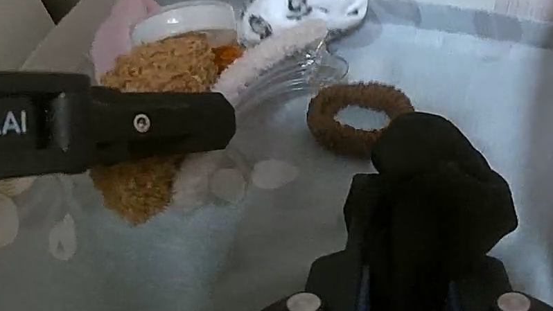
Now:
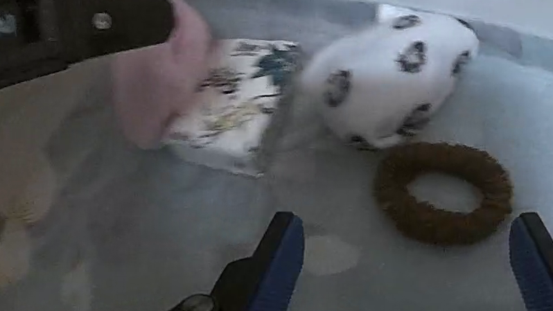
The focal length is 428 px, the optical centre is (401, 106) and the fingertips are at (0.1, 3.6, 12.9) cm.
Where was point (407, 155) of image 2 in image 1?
[330, 93]
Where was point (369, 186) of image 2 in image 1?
[303, 122]
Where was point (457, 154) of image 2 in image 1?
[370, 89]
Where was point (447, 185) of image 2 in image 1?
[365, 113]
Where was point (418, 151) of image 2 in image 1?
[339, 89]
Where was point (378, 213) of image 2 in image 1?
[311, 139]
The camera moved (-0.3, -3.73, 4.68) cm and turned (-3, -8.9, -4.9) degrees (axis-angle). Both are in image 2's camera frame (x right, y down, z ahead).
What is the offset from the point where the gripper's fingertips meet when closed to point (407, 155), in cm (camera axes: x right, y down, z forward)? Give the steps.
Match in image 1: (330, 93)
Lens distortion: small
With the camera's turn undone = (330, 93) rotated by (3, 8.9, 4.9) degrees = (399, 68)
Shift in y = 68 − 155 = -87 px
Pixels from centre = 68 − 106 = -38 px
Depth = (focal length × move down − pixels from centre × move ahead) ÷ shift = (428 × (-3.73) − (-38) × 4.68) ÷ (-87) = (-1596.44 − (-177.84)) ÷ (-87) = -1418.6 ÷ (-87) = 16.3 cm
Right of the camera = (x − centre x) × depth ÷ focal length = (407 − 401) × 16.3 ÷ 428 = 0.2 cm
Down from the camera = (y − centre y) × depth ÷ focal length = (155 − 106) × 16.3 ÷ 428 = 1.9 cm
From the fingertips = (right, down, depth) − fingertips = (0.2, 1.9, 16.3) − (0.1, 3.6, 12.9) = (0.1, -1.7, 3.4) cm
If I closed now, would that point be between the fingertips? no
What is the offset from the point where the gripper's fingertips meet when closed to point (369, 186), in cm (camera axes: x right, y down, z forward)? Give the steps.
Match in image 1: (303, 122)
Lens distortion: small
With the camera's turn undone = (303, 122) rotated by (3, 8.9, 4.9) degrees = (371, 94)
Shift in y = 94 − 186 = -92 px
Pixels from centre = 94 − 106 = -12 px
Depth = (focal length × move down − pixels from centre × move ahead) ÷ shift = (428 × (-3.73) − (-12) × 4.68) ÷ (-92) = (-1596.44 − (-56.16)) ÷ (-92) = -1540.28 ÷ (-92) = 16.7 cm
Right of the camera = (x − centre x) × depth ÷ focal length = (369 − 401) × 16.7 ÷ 428 = -1.2 cm
Down from the camera = (y − centre y) × depth ÷ focal length = (186 − 106) × 16.7 ÷ 428 = 3.1 cm
From the fingertips = (right, down, depth) − fingertips = (-1.2, 3.1, 16.7) − (0.1, 3.6, 12.9) = (-1.3, -0.5, 3.8) cm
If I closed now, would that point be between the fingertips? no
